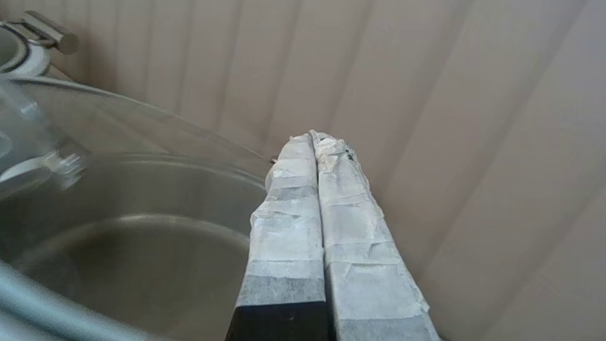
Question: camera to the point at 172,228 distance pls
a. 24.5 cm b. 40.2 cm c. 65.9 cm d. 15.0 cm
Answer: b

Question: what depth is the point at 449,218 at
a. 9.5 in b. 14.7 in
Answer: b

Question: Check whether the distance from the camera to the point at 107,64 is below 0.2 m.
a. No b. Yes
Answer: a

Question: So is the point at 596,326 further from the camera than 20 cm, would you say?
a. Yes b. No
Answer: a

